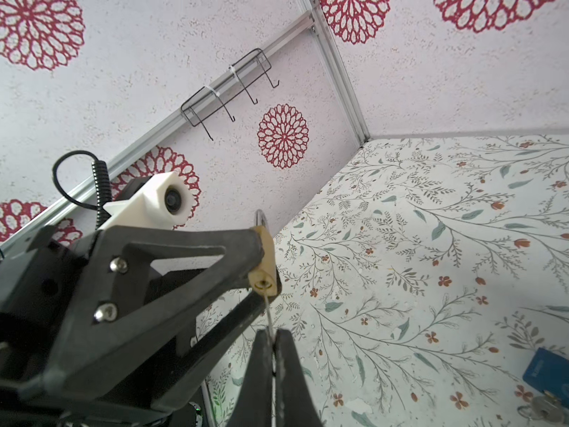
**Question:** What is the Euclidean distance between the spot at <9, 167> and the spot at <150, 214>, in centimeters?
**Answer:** Approximately 51.2cm

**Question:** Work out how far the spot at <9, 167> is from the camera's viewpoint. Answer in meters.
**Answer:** Approximately 0.433m

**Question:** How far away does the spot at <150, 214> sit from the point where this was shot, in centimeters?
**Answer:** Approximately 16.8cm

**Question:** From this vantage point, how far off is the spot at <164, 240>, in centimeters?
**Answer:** Approximately 11.6cm

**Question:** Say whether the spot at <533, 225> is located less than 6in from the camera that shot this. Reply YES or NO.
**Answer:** NO

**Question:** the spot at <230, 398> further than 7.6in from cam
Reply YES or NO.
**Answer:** YES

